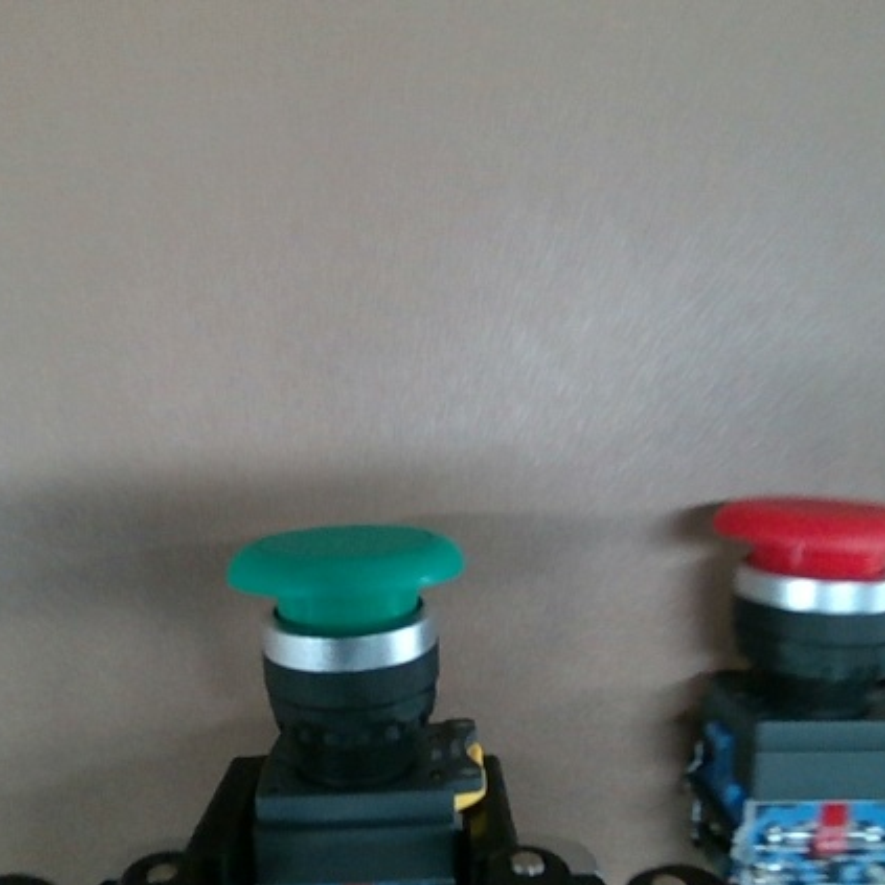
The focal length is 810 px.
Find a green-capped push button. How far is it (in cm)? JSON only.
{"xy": [339, 580], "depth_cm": 12.6}
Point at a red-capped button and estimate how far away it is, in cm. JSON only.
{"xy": [814, 538], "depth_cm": 14.8}
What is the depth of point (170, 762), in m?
0.172
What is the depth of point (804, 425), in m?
0.170
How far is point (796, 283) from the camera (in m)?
0.168
